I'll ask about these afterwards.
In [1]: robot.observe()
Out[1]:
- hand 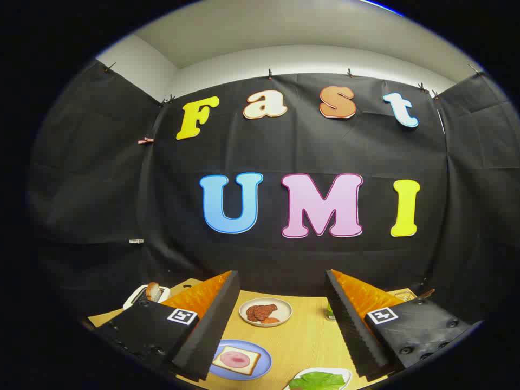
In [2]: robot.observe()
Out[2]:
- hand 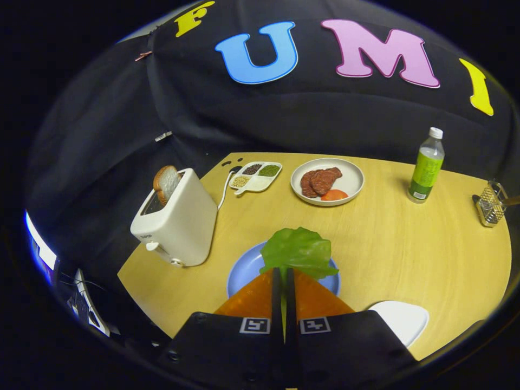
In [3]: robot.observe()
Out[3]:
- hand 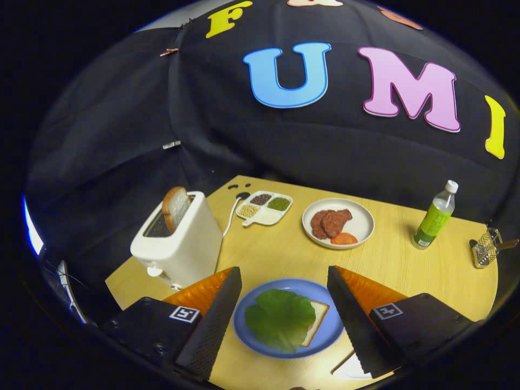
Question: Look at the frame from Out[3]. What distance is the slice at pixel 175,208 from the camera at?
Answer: 31.7 cm from the camera.

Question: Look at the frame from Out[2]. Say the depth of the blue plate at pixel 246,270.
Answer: It's 30.7 cm away.

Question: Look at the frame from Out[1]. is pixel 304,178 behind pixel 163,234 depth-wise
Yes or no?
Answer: No

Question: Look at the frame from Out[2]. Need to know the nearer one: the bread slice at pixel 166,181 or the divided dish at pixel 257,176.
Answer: The bread slice is nearer the lens.

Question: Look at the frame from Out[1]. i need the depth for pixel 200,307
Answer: Close to 8.4 cm.

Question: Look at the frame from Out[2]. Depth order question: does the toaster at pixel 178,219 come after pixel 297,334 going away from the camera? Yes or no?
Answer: Yes

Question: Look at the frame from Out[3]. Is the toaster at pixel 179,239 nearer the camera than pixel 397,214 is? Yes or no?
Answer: Yes

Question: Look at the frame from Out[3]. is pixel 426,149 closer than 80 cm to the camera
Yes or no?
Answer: Yes

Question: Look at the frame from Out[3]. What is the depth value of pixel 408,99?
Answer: I'd say 30.9 cm.

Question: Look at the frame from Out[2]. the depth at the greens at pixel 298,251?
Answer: It's roughly 15.3 cm from the lens.

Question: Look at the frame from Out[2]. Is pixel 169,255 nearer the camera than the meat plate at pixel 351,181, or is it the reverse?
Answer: Closer: pixel 169,255

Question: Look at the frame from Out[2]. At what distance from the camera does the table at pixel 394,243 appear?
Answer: Its depth is about 26.3 cm.

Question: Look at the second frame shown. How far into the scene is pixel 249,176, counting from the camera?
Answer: Approximately 56.9 cm.

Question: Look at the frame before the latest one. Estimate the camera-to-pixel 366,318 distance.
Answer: I'd say 5.1 cm.

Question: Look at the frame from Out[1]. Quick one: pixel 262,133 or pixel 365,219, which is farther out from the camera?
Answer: I'd go with pixel 262,133.

